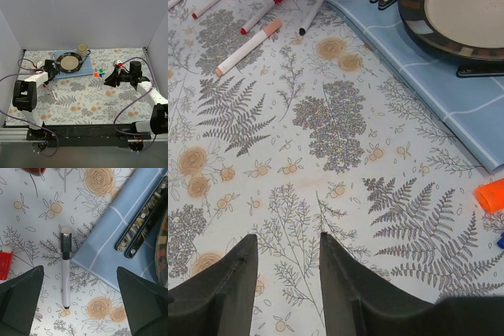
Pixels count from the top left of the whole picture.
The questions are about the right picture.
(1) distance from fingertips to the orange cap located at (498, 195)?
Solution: Distance is 9.5 in.
